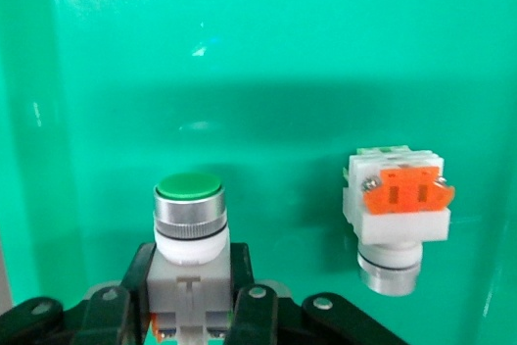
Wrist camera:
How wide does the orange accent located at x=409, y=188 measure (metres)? The real-world width of the orange accent located at x=409, y=188 is close to 0.019 metres.
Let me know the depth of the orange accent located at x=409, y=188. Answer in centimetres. Relative to the camera, the orange accent located at x=409, y=188 sits at a depth of 15.5 centimetres.
